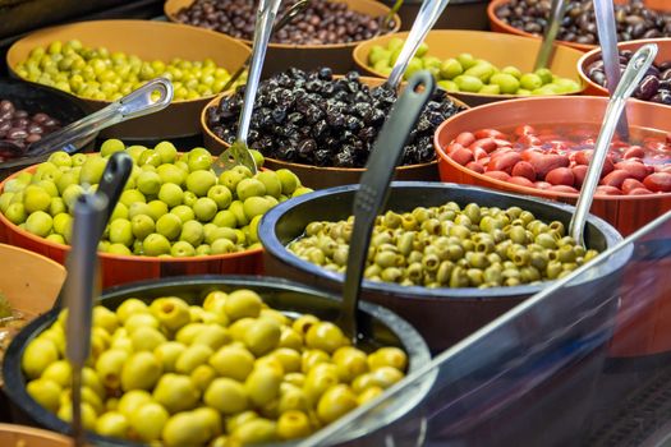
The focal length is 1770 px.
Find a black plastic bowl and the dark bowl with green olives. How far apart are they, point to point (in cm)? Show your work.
Black plastic bowl: at (417, 302), depth ≈ 147.9 cm
Dark bowl with green olives: at (450, 258), depth ≈ 155.9 cm
Offset across the image ≈ 4.8 cm
Depth offset = 155.9 − 147.9 = 8.0 cm
Total distance = √(offset across the image² + depth offset²) = √(4.8² + 8.0²) = 9.3 cm
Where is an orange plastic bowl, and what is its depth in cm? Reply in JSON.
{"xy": [318, 171], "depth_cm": 195.2}
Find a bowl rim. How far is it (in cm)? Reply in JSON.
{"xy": [414, 291], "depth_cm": 148.2}
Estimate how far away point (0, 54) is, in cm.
250.3
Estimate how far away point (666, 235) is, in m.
1.529
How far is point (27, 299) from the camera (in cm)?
169.0
